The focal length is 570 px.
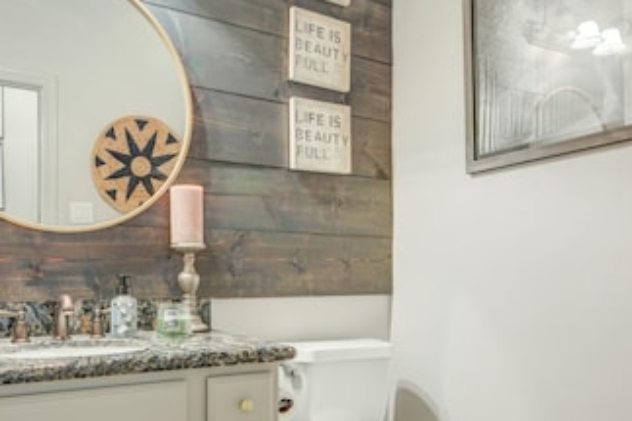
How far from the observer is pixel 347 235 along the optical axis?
7.45 feet

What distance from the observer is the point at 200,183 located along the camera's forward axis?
196 centimetres

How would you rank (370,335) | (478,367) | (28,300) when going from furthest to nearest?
1. (370,335)
2. (478,367)
3. (28,300)

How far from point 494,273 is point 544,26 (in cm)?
79

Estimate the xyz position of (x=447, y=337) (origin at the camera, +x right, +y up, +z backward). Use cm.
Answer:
(49, -48, -207)

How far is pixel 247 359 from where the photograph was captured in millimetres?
1387

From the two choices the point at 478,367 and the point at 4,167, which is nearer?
the point at 4,167

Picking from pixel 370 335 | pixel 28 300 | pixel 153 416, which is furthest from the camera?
pixel 370 335

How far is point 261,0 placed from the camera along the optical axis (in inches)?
84.9

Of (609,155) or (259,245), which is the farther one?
(259,245)

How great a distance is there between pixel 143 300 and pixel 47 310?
0.29m

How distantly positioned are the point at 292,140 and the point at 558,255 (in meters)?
1.01

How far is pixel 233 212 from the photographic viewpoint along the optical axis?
201 centimetres

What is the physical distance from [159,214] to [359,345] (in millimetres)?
803

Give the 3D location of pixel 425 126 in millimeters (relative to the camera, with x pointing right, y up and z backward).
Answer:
(427, 315, -2282)

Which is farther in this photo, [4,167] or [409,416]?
[409,416]

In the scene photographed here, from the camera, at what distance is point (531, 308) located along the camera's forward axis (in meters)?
1.79

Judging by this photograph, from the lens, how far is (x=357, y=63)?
7.80ft

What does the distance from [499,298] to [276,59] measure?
1168 mm

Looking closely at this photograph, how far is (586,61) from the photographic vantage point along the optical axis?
173 cm

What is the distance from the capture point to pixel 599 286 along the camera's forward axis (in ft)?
5.31

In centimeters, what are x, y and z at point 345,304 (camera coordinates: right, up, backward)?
(12, -38, -224)

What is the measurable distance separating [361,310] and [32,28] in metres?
1.48
